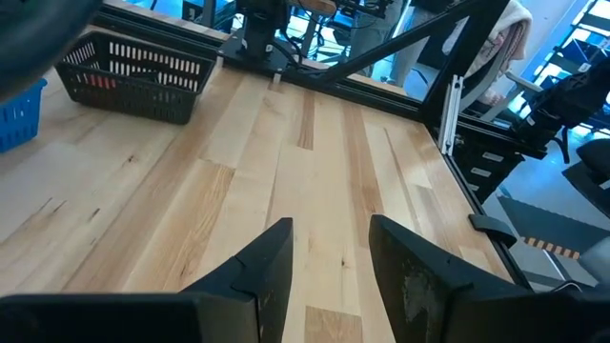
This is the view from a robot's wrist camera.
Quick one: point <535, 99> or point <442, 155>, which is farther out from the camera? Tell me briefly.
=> Looks like point <535, 99>.
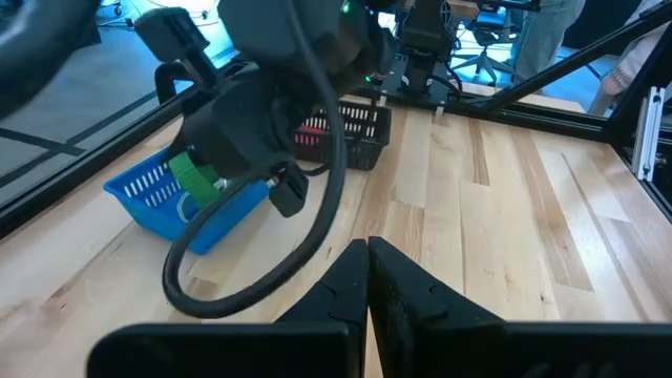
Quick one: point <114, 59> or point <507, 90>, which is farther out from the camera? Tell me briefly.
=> Looks like point <114, 59>.
